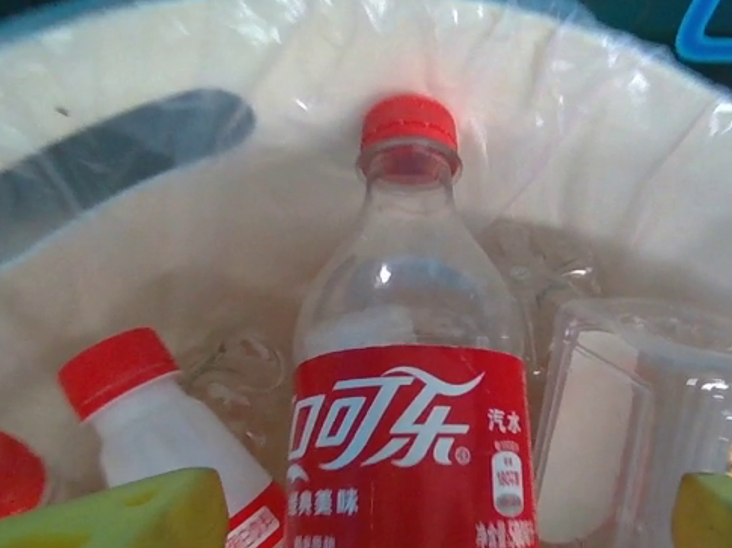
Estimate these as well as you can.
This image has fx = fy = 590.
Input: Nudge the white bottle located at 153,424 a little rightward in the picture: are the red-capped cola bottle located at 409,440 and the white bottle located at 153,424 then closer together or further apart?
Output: closer together
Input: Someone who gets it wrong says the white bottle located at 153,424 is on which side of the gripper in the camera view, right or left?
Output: right
